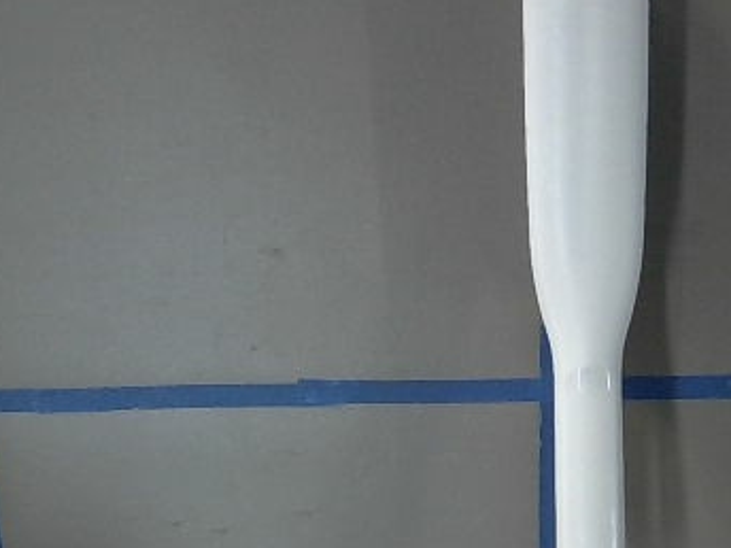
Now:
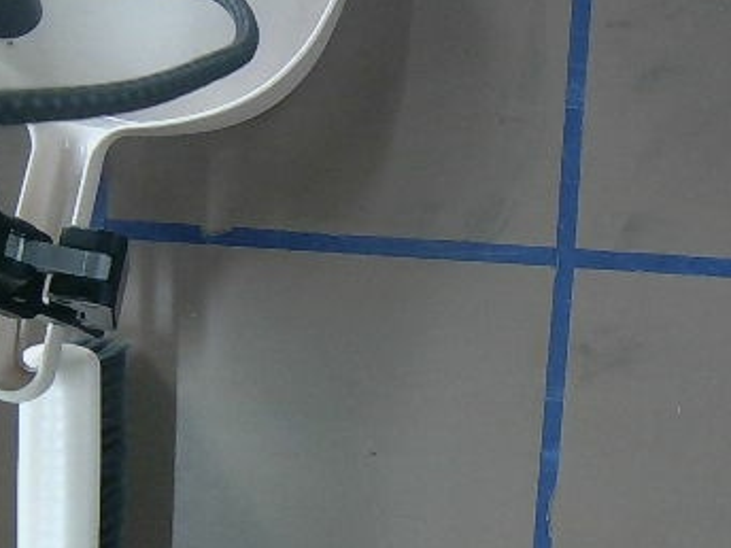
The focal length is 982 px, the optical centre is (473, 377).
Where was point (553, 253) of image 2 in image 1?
out of view
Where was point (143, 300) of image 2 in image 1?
out of view
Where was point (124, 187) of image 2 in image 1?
out of view
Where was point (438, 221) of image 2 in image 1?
out of view
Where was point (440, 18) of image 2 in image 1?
out of view
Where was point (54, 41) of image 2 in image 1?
out of view
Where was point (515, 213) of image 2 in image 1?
out of view
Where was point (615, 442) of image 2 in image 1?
out of view
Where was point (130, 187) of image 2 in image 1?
out of view
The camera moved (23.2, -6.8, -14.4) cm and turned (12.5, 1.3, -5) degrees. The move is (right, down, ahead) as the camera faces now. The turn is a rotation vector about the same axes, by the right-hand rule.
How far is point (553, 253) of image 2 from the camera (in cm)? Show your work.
In image 1: out of view, so can't triangulate
Estimated depth ~ 50.8 cm
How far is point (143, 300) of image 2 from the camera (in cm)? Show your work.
In image 1: out of view, so can't triangulate
Estimated depth ~ 51.3 cm
